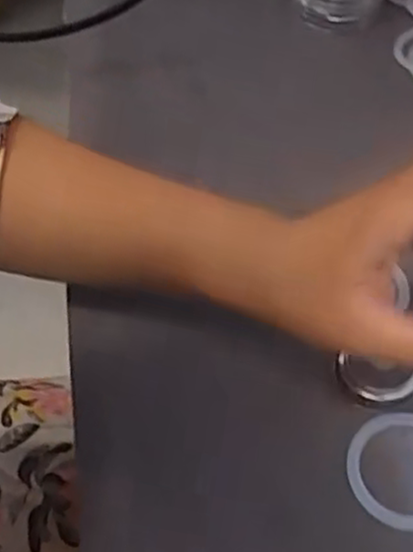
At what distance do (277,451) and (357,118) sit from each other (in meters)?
0.345

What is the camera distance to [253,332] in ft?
1.232

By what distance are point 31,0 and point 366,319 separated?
1.282 metres

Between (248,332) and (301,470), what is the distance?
0.076 metres

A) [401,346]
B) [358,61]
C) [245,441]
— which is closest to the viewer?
[401,346]

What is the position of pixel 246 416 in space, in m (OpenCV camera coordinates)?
(0.020, 0.071, 0.359)

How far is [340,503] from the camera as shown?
331 millimetres

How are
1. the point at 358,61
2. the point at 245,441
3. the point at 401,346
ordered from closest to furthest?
the point at 401,346 < the point at 245,441 < the point at 358,61

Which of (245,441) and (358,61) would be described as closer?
(245,441)

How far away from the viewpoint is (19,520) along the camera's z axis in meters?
0.464

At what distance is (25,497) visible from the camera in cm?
46.7

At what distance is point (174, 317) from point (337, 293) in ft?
0.439

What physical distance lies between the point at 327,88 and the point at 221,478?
1.220ft

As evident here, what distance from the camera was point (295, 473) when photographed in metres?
0.341

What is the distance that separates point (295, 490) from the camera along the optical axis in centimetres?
33.7

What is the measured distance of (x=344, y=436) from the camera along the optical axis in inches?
13.70

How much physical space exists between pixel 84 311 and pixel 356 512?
17.8cm

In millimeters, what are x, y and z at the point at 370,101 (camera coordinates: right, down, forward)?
(130, -136, 578)

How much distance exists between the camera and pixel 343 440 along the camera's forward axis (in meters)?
0.347

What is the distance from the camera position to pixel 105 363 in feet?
1.253

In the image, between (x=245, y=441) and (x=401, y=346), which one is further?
(x=245, y=441)

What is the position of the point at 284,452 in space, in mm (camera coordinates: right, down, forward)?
(38, 86, 347)
